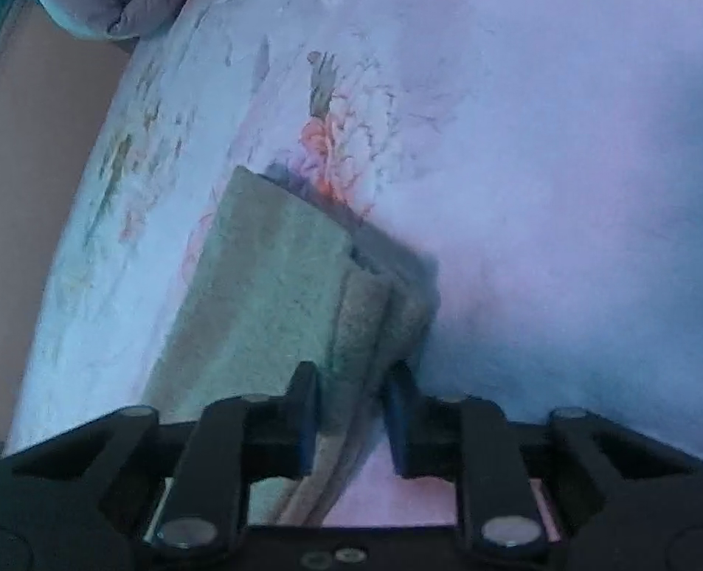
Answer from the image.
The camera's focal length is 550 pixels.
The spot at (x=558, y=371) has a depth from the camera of 122 mm.
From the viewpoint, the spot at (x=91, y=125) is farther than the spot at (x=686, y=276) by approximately 1478 mm.
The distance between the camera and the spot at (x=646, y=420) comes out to 101 mm.
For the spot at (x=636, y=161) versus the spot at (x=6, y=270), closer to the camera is the spot at (x=636, y=161).
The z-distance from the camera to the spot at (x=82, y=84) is 1532 mm.
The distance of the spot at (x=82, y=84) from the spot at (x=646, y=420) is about 1832 mm.
